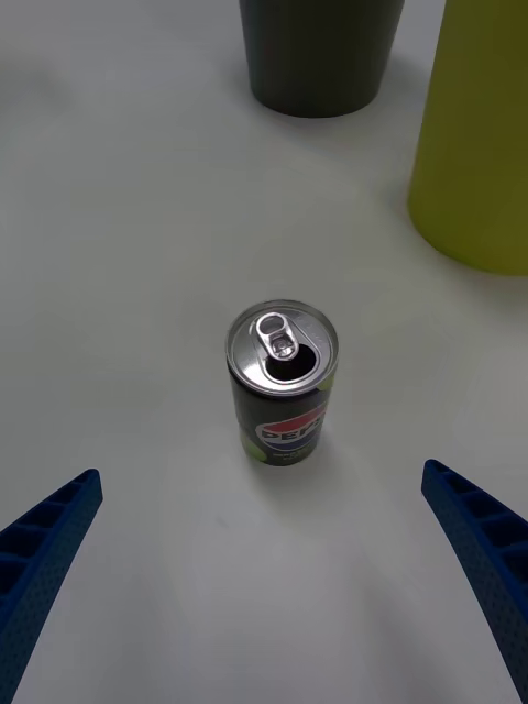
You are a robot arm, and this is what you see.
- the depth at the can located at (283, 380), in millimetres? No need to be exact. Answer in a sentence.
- I'd say 186 millimetres.
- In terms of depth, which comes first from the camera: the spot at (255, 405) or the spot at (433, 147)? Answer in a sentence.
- The spot at (255, 405) is closer.
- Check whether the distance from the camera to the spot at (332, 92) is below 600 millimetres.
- Yes.
